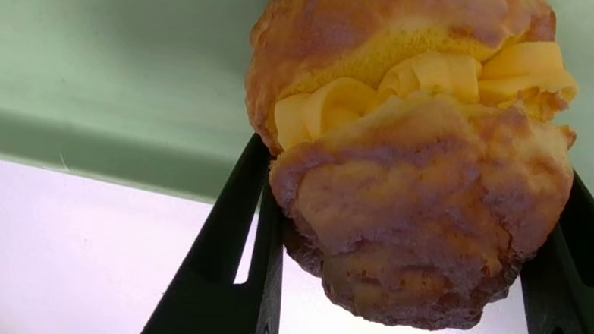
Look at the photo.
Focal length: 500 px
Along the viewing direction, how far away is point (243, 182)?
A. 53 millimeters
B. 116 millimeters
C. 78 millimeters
B
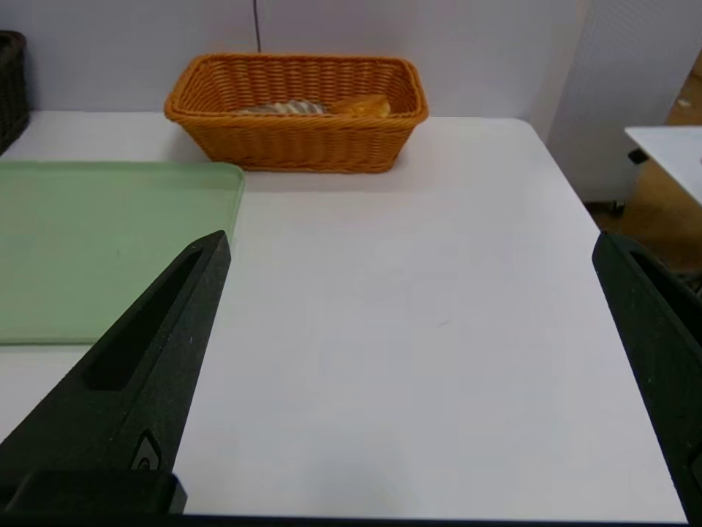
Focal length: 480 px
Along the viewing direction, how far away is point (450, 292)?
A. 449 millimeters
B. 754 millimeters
A
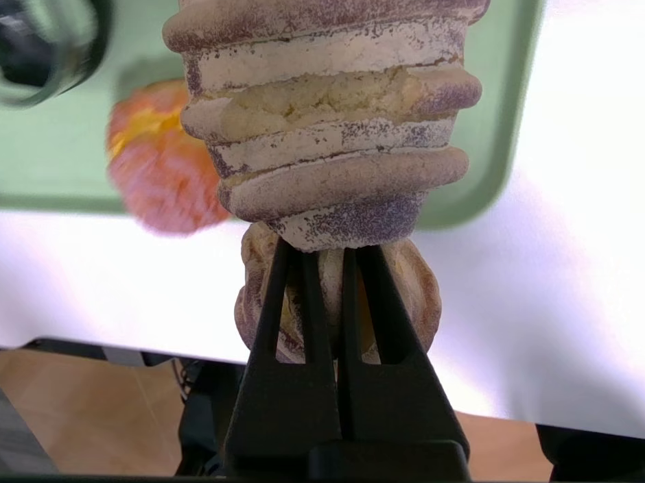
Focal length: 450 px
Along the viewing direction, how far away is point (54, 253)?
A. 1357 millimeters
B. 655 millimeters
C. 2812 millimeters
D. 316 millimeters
D
